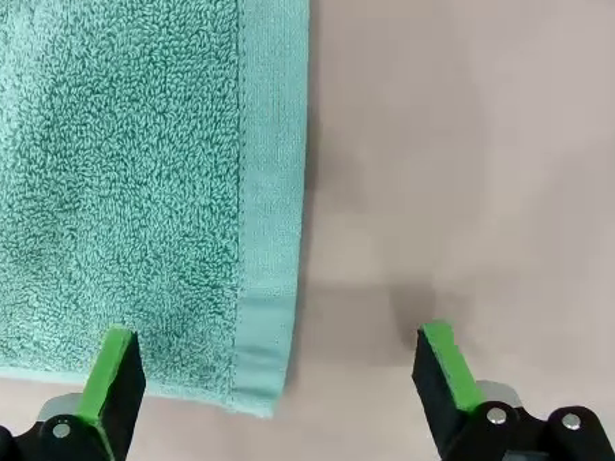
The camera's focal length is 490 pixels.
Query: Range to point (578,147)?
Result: 127 millimeters.
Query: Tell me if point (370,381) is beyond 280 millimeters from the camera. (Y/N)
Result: N.
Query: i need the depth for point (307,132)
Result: 127 millimeters.
